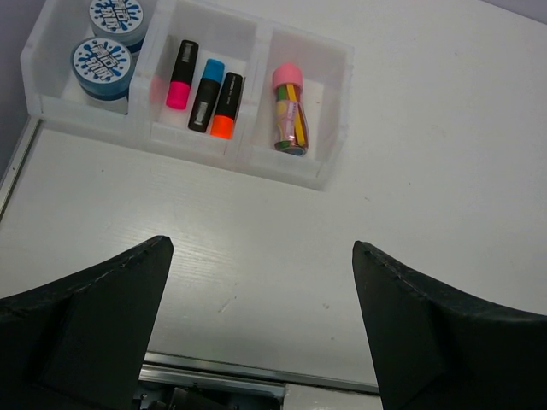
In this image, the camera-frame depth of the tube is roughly 17 inches.
